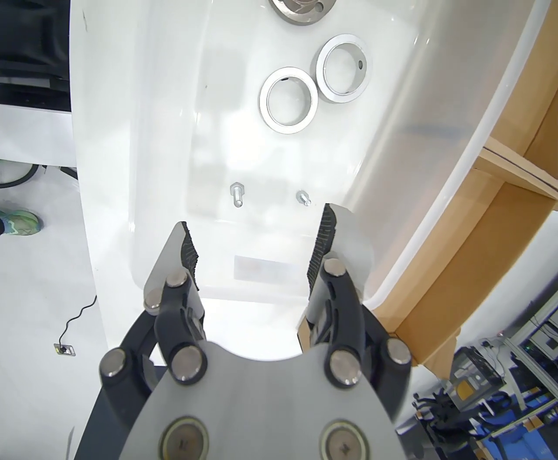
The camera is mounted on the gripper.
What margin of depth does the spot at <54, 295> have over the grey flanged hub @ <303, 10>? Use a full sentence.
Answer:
Subtracting the depth of the grey flanged hub @ <303, 10> from that of the spot at <54, 295> gives 36.7 inches.
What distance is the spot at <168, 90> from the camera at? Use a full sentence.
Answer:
The spot at <168, 90> appears at a camera distance of 6.6 inches.
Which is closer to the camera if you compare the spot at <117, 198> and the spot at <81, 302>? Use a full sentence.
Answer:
Out of the spot at <117, 198> and the spot at <81, 302>, closest to the camera is the spot at <117, 198>.
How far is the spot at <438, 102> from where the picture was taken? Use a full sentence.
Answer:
The spot at <438, 102> appears at a camera distance of 5.9 inches.
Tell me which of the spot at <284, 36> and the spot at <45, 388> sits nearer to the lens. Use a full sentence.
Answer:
In the comparison between the spot at <284, 36> and the spot at <45, 388>, the closer to the camera is the spot at <284, 36>.
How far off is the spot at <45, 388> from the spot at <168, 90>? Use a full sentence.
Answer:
The spot at <168, 90> and the spot at <45, 388> sit about 102.6 inches from each other.
